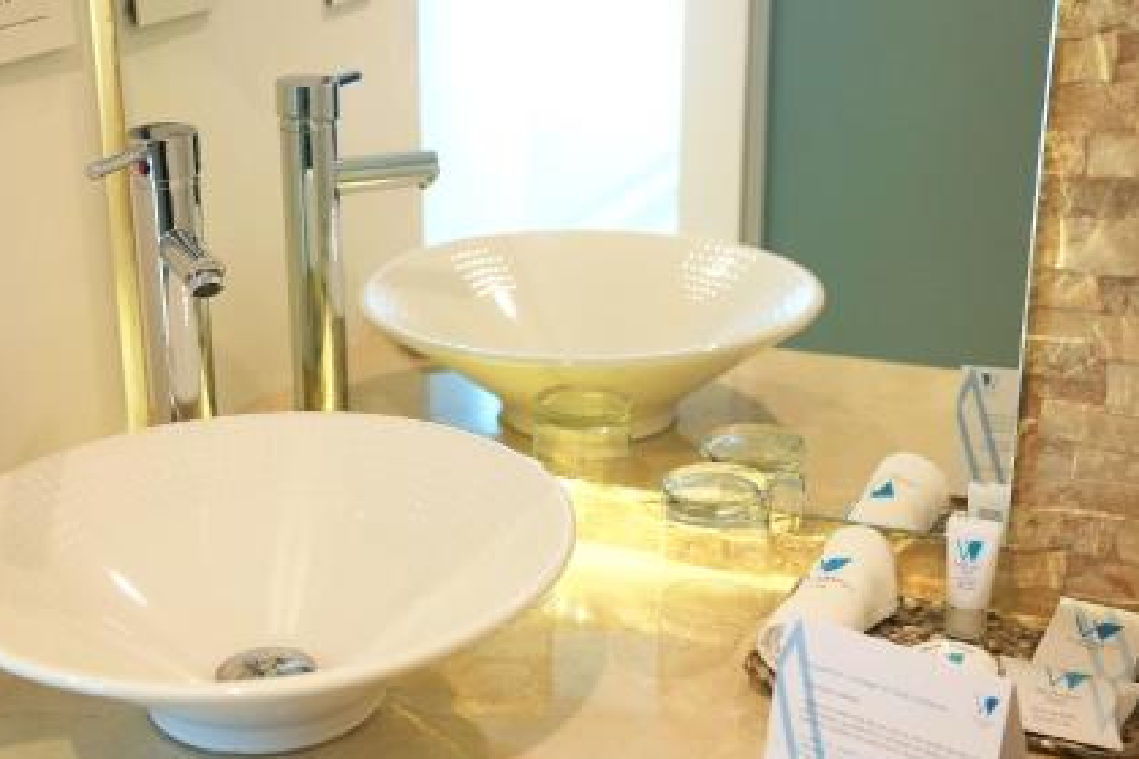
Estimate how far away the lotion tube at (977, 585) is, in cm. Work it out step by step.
Edge pixels: (978, 517), (954, 637)
Real size ≈ 9.3 cm
Apparent size = √((978 - 954)² + (637 - 517)²) = 122 px
Focal length ≈ 1720 px
Distance from the camera = focal length · real size / apparent size = 1720 · 9.3 / 122 = 131.1 cm
